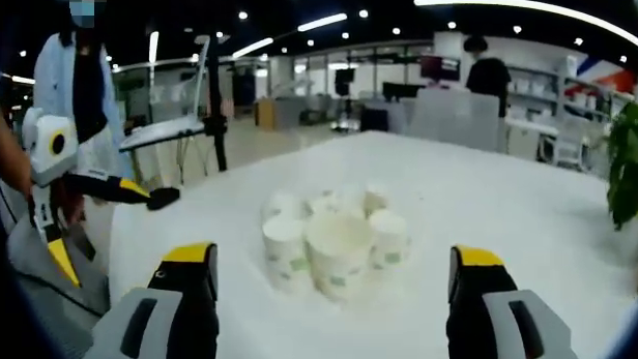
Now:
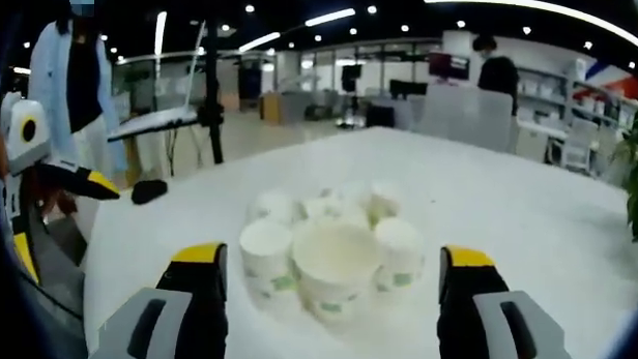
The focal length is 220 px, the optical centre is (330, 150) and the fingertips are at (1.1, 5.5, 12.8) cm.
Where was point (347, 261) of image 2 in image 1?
[349, 242]
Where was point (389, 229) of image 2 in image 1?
[381, 218]
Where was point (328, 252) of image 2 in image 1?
[334, 236]
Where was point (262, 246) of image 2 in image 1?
[283, 234]
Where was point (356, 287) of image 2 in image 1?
[357, 263]
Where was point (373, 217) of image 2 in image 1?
[367, 210]
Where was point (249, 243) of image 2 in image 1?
[270, 232]
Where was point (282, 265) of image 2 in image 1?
[298, 248]
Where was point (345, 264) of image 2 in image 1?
[347, 244]
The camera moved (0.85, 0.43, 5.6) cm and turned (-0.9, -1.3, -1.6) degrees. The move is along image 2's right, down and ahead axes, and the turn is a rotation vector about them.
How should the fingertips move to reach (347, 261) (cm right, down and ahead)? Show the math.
Match in image 1: (349, 242)
Lens distortion: too large to triangulate
Depth ≈ 15.8 cm
Right of the camera ≈ 1.3 cm
Down from the camera ≈ 8.8 cm
Offset = (right, down, depth) - fingertips = (1.3, 8.8, 15.8) - (1.1, 5.5, 12.8) = (0.2, 3.3, 3.0) cm
Would closing now pinch that exact spot? no
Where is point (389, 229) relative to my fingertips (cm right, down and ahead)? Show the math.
Match in image 1: (381, 218)
Lens distortion: too large to triangulate
Depth ≈ 18.9 cm
Right of the camera ≈ 5.5 cm
Down from the camera ≈ 7.2 cm
Offset = (right, down, depth) - fingertips = (5.5, 7.2, 18.9) - (1.1, 5.5, 12.8) = (4.4, 1.7, 6.1) cm
Would closing now pinch that exact spot? no
